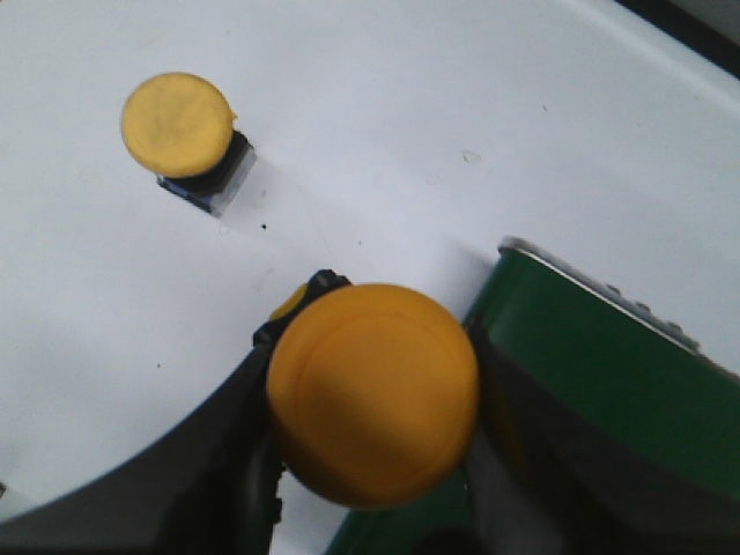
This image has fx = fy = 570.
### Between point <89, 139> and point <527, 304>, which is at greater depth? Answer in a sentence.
Point <89, 139> is deeper.

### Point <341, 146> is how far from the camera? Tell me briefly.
Close to 0.280 meters.

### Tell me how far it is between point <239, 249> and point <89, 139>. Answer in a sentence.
I'd say 0.086 meters.

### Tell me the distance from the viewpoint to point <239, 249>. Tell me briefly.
0.269 meters, roughly.

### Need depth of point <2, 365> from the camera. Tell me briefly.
Close to 0.253 meters.

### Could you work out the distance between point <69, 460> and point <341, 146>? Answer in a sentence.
That's roughly 0.188 meters.

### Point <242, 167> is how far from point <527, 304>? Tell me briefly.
About 0.137 meters.

